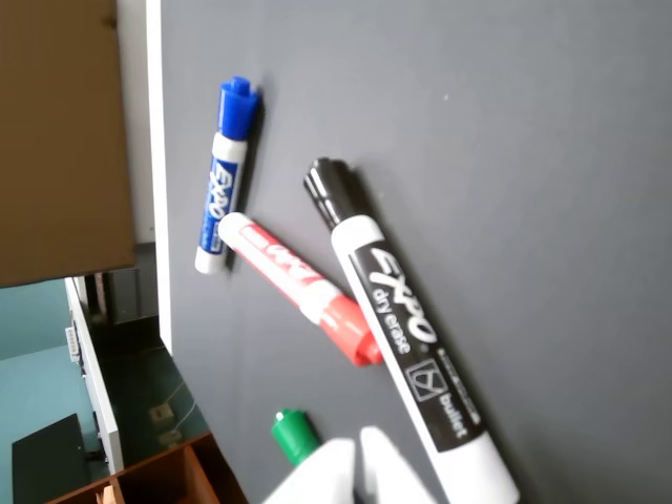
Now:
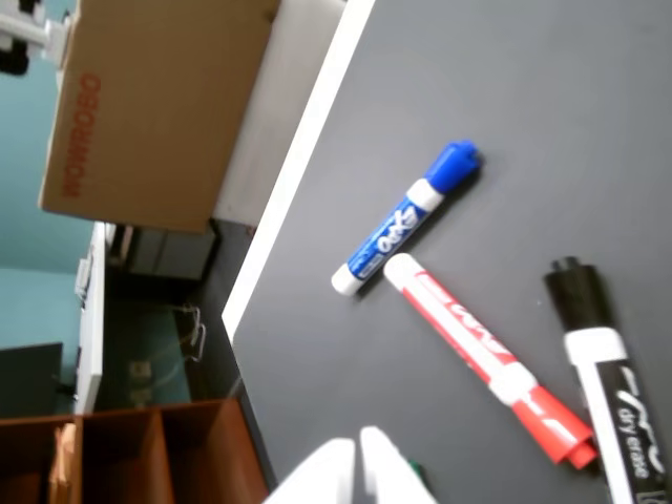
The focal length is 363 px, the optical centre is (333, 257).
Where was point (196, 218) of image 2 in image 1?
[124, 251]
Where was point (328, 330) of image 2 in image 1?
[223, 313]
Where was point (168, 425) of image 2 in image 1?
[203, 454]
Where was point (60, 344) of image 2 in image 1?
[74, 416]
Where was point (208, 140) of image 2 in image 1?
[101, 169]
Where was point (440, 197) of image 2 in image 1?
[242, 145]
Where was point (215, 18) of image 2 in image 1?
[57, 46]
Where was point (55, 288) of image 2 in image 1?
[50, 365]
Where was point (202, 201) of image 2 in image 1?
[122, 231]
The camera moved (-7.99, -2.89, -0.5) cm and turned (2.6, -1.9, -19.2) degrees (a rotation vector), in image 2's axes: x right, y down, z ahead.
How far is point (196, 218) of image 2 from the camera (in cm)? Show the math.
In image 1: (124, 251)
Lens distortion: small
With the camera's turn undone = (124, 251) rotated by (-2.6, 1.9, 19.2) degrees = (151, 202)
Parallax in x = 151 - 196 = -45 px
Pixels from centre = 151 - 333 = -182 px
Depth = (focal length × move right - pixels from centre × move ahead) / parallax = (363 × (-7.99) - (-182) × (-0.5)) / (-45) = (-2900.37 - 91) / (-45) = -2991.37 / (-45) = 66.5 cm
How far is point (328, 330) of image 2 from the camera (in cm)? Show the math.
In image 1: (223, 313)
Lens distortion: small
With the camera's turn undone = (223, 313) rotated by (-2.6, 1.9, 19.2) degrees = (220, 292)
Parallax in x = 220 - 328 = -108 px
Pixels from centre = 220 - 333 = -113 px
Depth = (focal length × move right - pixels from centre × move ahead) / parallax = (363 × (-7.99) - (-113) × (-0.5)) / (-108) = (-2900.37 - 56.5) / (-108) = -2956.87 / (-108) = 27.4 cm
